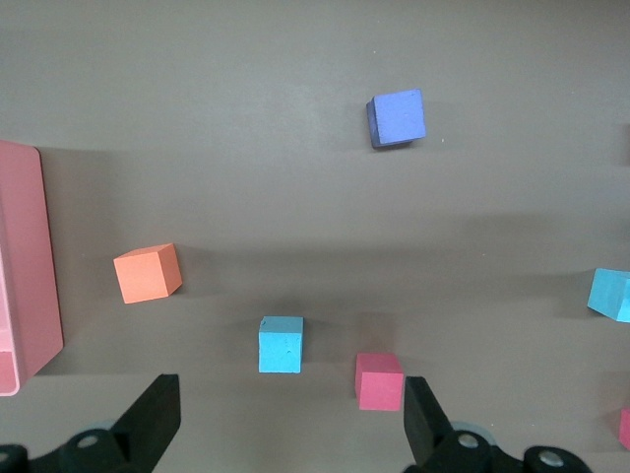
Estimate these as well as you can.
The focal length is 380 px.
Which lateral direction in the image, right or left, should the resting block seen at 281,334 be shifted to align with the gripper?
right
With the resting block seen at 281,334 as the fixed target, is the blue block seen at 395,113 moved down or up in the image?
down
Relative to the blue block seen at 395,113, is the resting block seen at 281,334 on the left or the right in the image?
left
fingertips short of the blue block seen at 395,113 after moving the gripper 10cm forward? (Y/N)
Y
